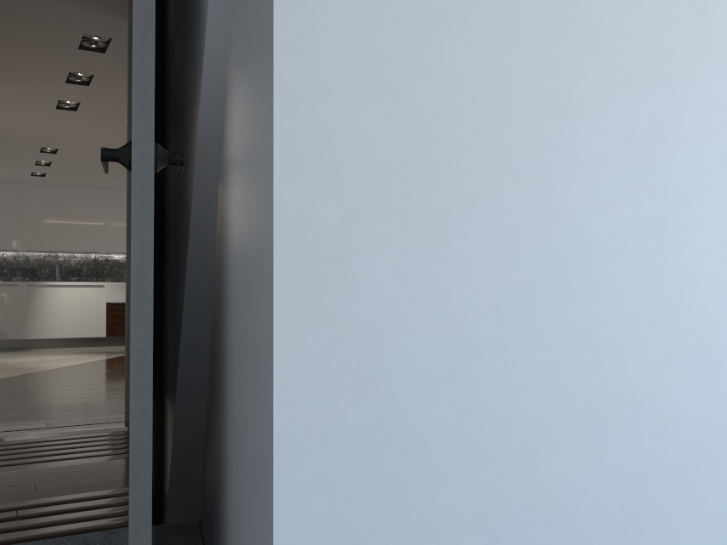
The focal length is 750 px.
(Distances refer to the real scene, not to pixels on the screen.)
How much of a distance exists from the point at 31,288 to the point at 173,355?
10.5 m

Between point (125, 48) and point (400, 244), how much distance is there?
5.17 meters

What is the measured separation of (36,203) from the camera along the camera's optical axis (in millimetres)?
12099

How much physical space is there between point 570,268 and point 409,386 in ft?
0.97

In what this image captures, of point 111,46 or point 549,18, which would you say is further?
point 111,46

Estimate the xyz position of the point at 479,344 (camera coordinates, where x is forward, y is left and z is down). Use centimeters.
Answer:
(101, -16, 10)

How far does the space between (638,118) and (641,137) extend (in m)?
0.03

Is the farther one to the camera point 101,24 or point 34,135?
point 34,135

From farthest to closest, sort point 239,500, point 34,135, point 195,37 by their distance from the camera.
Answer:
point 34,135, point 195,37, point 239,500

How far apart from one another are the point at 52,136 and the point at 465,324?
8489mm

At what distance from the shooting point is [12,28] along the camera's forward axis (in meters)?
5.24

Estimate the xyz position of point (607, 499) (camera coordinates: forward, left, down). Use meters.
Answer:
(1.06, -0.36, 0.33)

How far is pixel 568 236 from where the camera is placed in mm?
1059

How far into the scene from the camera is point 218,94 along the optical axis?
5.34ft

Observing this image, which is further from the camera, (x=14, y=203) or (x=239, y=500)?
(x=14, y=203)

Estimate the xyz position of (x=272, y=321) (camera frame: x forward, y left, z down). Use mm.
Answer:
(941, 111, 61)

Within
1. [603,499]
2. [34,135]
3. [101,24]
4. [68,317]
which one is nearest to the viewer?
[603,499]

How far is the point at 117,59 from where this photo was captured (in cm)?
583

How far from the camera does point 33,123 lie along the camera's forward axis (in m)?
7.99

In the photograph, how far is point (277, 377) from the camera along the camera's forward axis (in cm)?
93

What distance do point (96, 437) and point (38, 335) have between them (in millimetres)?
8540

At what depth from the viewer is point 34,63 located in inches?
235

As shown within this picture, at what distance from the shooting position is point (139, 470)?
1450 mm
